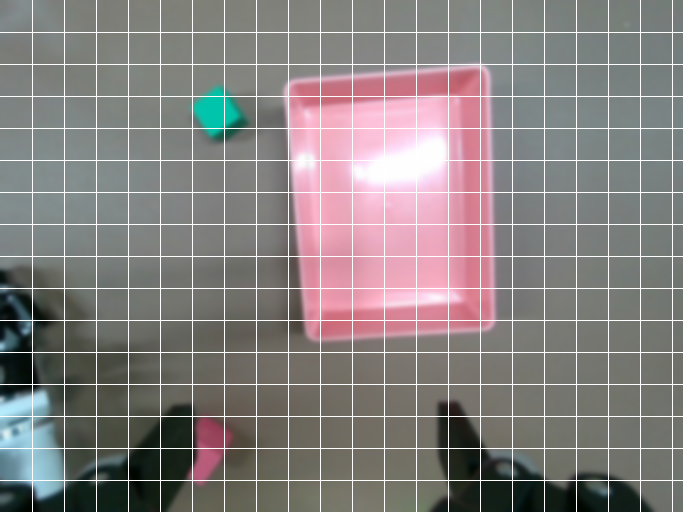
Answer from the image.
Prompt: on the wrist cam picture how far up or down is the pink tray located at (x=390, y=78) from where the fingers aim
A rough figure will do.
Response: Up 24 centimetres

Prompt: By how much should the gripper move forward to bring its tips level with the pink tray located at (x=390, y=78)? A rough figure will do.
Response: ~36 centimetres

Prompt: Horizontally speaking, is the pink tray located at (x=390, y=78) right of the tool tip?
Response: Yes

